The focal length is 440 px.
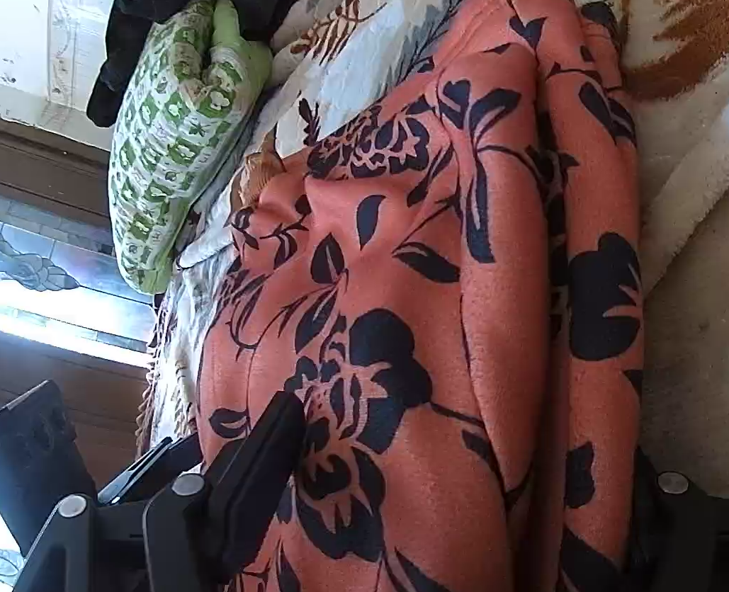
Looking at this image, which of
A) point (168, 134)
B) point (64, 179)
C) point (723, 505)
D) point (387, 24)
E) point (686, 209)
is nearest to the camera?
point (723, 505)

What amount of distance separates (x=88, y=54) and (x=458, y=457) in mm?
1267

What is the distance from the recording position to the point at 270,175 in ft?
0.819

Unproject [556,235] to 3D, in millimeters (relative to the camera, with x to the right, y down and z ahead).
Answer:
(41, -13, 87)

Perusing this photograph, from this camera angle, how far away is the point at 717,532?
0.052 meters

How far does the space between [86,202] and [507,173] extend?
135.5cm

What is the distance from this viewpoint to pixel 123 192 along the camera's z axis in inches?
22.76

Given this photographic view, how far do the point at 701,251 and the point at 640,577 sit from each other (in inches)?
3.06

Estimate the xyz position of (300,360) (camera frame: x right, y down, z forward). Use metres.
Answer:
(-0.022, 0.022, 0.144)

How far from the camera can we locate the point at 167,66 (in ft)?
1.433

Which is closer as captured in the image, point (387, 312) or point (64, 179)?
point (387, 312)

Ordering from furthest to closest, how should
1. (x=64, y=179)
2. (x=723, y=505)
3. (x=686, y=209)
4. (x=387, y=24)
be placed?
(x=64, y=179)
(x=387, y=24)
(x=686, y=209)
(x=723, y=505)

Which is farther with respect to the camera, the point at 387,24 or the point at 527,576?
the point at 387,24

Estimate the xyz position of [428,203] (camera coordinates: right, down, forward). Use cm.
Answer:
(1.8, -2.6, 12.1)

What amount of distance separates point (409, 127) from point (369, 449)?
0.372ft

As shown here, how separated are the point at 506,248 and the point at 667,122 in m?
0.074

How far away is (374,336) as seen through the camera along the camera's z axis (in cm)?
9.3

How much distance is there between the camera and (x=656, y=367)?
89mm

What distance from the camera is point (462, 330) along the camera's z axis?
8.6cm

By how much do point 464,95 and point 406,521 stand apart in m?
0.099

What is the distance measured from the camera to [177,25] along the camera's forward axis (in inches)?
18.19

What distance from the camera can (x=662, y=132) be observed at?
0.098 m

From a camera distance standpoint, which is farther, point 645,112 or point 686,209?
point 645,112
